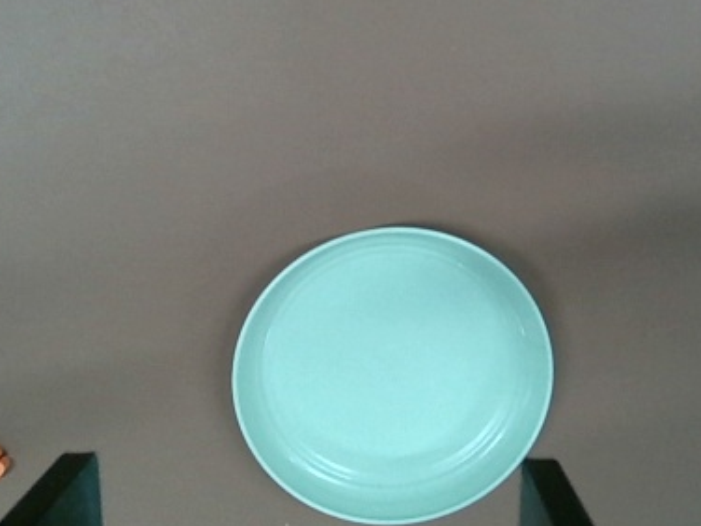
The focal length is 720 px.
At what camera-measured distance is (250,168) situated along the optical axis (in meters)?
0.44

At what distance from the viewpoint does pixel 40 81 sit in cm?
42.0

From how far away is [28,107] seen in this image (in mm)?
424

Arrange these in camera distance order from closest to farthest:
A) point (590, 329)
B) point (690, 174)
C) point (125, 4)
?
point (125, 4) < point (690, 174) < point (590, 329)

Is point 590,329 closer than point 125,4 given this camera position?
No

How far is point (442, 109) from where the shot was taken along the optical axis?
42.7cm

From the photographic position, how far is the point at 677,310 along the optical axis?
465 millimetres

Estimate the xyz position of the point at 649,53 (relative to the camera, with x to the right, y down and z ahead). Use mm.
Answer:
(179, -125, 418)

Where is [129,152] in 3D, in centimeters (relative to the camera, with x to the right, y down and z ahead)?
(-13.3, -6.7, 43.2)

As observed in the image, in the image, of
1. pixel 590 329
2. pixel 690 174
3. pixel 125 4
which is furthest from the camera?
pixel 590 329

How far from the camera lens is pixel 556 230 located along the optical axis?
1.472ft

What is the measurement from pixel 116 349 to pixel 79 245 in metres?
0.07

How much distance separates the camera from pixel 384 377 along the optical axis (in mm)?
472

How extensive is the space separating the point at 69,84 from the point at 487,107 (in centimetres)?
24.8

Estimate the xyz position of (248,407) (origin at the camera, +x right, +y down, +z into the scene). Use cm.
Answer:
(-6.3, 8.9, 45.8)

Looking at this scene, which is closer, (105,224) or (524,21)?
(524,21)

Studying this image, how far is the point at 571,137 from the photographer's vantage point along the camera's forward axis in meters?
0.43

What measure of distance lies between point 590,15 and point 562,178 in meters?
0.10

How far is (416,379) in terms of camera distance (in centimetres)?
47.2

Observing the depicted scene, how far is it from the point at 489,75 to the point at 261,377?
0.23 metres

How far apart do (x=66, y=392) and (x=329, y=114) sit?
24.8 centimetres

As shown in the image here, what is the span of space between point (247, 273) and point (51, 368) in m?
0.14

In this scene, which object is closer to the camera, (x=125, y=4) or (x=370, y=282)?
(x=125, y=4)
